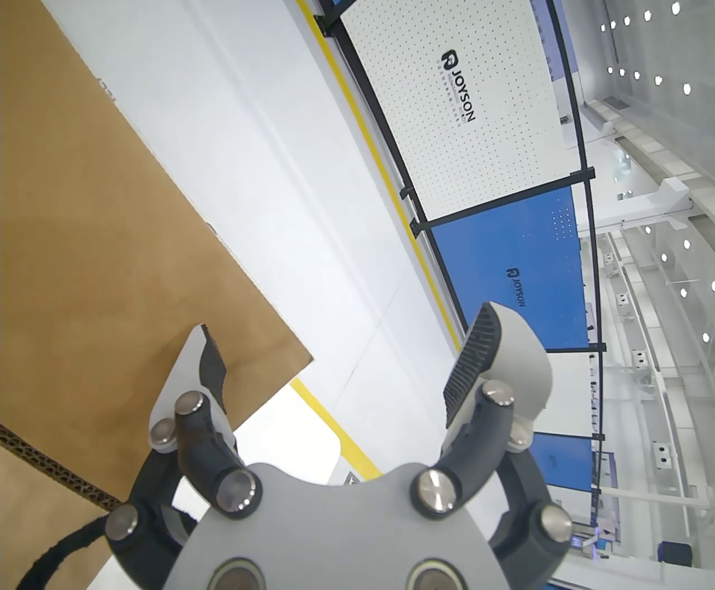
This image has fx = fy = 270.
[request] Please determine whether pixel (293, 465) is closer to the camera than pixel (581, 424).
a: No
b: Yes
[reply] b
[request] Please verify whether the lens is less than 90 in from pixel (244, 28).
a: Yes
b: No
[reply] a
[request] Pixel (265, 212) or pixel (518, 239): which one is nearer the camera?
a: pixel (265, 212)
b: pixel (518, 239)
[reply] a
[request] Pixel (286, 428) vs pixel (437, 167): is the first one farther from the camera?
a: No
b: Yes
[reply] a
